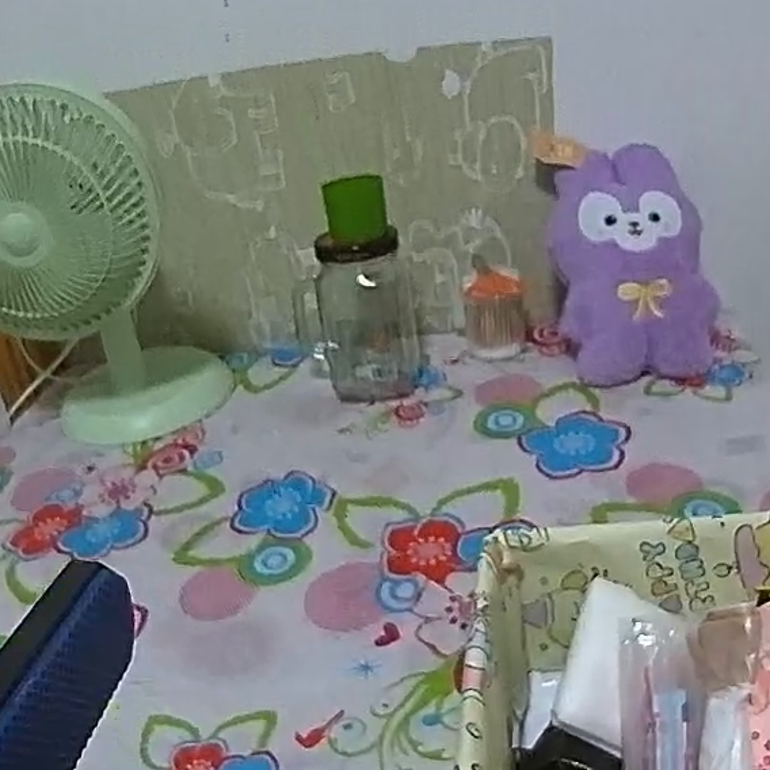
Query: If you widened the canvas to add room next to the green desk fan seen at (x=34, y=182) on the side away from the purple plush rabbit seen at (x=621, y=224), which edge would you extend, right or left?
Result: left
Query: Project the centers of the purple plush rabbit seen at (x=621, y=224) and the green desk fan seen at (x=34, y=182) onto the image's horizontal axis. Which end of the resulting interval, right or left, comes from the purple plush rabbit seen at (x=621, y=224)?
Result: right
